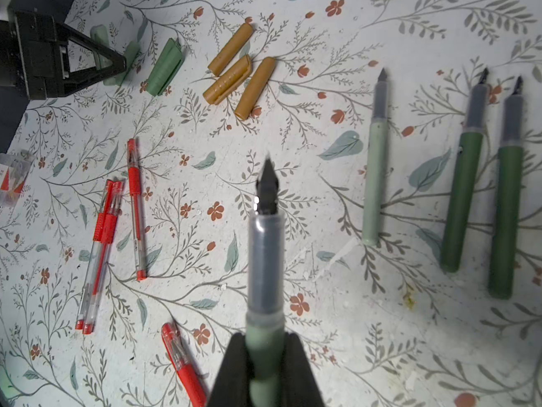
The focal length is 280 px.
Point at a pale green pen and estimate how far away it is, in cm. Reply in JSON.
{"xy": [379, 126], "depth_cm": 19.6}
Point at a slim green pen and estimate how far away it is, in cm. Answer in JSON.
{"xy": [509, 153], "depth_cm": 16.1}
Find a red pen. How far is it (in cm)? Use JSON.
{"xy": [133, 162], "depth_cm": 31.0}
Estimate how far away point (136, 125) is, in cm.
33.5
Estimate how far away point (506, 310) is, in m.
0.153
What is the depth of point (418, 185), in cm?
18.7
